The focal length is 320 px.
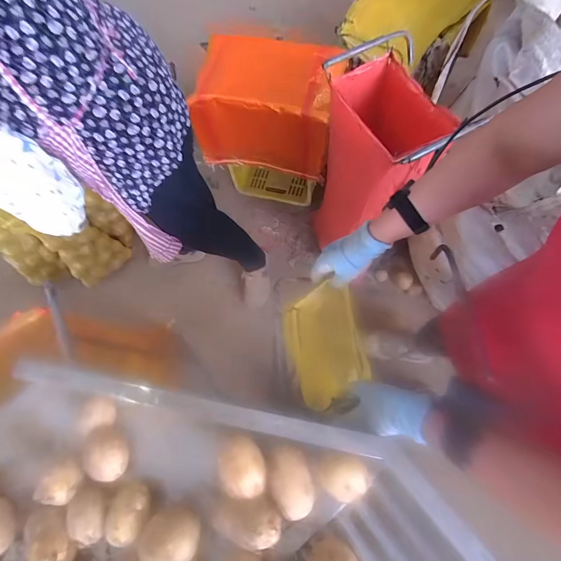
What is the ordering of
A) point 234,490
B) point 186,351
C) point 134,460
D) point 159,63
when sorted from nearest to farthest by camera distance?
1. point 234,490
2. point 134,460
3. point 159,63
4. point 186,351

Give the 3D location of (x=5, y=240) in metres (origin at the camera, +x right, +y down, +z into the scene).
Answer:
(-0.977, -0.143, 1.133)

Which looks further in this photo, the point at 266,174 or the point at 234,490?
the point at 266,174

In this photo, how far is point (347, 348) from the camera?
53.4 cm

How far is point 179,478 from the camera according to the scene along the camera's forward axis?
44.4cm

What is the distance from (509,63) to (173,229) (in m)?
0.92

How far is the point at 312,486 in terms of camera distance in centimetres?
39.8

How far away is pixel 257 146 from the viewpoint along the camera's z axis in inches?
44.25

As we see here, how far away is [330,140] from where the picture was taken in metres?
0.97

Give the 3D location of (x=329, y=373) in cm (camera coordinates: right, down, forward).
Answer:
(8.1, 15.4, 52.7)

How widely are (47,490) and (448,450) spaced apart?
1.694 ft

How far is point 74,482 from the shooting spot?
1.439 ft

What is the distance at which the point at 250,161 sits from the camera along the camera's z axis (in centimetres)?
119.5

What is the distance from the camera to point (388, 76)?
76.9 cm

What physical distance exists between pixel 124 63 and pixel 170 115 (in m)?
0.10

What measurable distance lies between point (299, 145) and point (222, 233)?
1.278 ft

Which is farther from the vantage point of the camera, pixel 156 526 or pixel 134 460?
pixel 134 460

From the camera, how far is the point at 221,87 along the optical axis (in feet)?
3.21

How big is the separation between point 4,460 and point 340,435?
53.4cm

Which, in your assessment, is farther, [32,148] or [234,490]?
[32,148]

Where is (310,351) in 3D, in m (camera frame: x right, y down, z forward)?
(0.052, 0.120, 0.543)

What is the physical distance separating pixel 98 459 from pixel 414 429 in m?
0.43

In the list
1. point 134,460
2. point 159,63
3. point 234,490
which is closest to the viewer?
point 234,490
